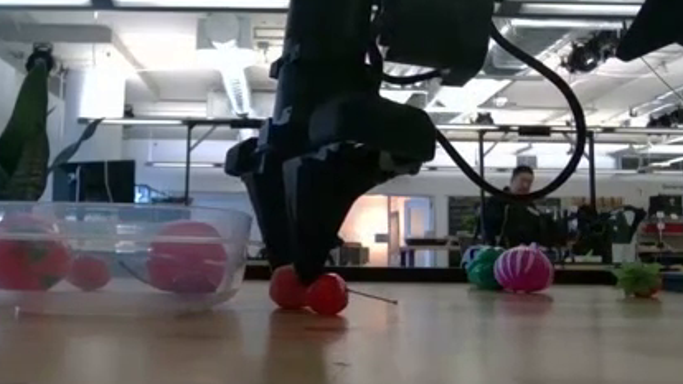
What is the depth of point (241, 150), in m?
0.400
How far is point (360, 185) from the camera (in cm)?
32.8
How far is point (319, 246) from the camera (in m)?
0.329
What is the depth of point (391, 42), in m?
0.367
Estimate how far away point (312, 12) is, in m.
0.346
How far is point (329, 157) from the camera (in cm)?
30.7
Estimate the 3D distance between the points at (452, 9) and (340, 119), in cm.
13.7
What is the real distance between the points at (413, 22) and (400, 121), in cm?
10.3
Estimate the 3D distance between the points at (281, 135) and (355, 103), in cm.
10.9
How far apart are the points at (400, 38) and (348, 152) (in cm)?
9.8
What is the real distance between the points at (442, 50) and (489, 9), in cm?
3.7
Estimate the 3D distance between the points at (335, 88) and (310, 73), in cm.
1.8
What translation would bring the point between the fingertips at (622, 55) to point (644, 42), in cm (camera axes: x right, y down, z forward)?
0.8, -0.7, -1.1
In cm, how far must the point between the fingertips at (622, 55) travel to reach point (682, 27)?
3.9
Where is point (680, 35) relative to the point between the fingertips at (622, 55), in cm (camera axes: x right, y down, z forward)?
3.7, -1.2, -0.8
